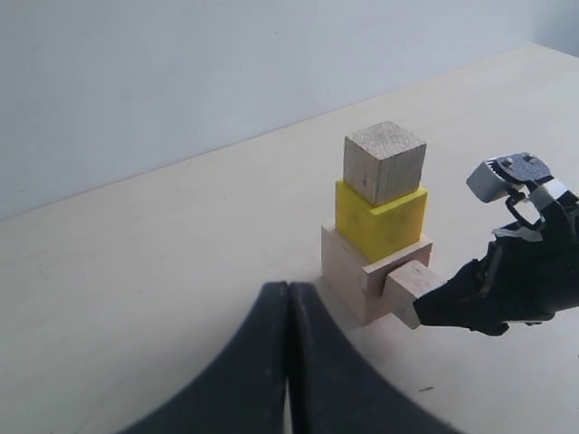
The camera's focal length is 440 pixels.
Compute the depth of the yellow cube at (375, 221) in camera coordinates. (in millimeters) Approximately 354 millimeters
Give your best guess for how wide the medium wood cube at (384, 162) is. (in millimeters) Approximately 71 millimeters
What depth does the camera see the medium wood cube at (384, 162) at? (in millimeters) Approximately 331 millimeters
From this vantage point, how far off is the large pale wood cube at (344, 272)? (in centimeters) Approximately 41.6 centimeters
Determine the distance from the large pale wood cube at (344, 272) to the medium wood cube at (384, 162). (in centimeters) Approximately 13.0 centimeters
